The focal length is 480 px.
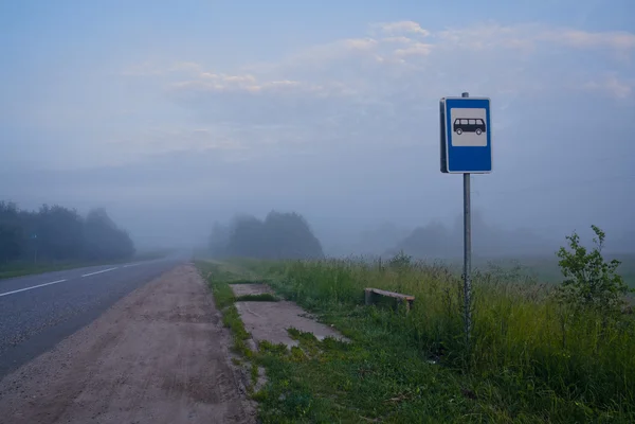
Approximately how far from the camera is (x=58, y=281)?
21.7m

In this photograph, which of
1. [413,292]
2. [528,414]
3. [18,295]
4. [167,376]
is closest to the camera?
[528,414]

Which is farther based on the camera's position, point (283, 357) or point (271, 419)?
point (283, 357)

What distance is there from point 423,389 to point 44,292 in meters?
15.7

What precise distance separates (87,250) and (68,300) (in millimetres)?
53290

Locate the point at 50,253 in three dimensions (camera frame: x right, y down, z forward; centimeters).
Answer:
(-3082, 482, 5547)

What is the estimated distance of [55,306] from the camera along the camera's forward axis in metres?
13.1

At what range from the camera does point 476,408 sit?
16.1ft

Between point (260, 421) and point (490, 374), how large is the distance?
2763 mm

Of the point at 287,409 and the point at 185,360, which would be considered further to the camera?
the point at 185,360

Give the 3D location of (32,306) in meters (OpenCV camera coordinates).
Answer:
(-7.77, 2.58, 13.09)

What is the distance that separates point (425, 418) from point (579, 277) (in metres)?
3.95

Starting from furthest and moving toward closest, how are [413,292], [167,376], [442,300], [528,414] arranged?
[413,292], [442,300], [167,376], [528,414]

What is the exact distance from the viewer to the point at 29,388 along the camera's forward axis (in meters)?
6.05

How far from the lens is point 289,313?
11.4m

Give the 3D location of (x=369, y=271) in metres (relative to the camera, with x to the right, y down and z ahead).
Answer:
(1.55, 1.77, 14.27)

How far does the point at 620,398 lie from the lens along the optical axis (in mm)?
4551

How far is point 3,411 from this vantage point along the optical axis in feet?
17.2

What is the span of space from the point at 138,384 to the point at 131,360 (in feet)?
4.15

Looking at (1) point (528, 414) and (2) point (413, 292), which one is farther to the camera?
(2) point (413, 292)

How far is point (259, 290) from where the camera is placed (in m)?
16.0

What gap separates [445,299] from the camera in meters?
7.62

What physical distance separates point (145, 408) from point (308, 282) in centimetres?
946
